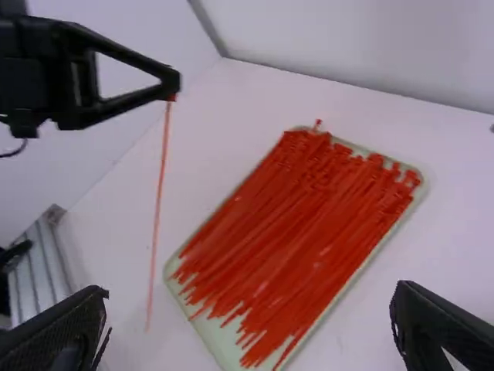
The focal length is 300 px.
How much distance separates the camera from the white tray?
412 mm
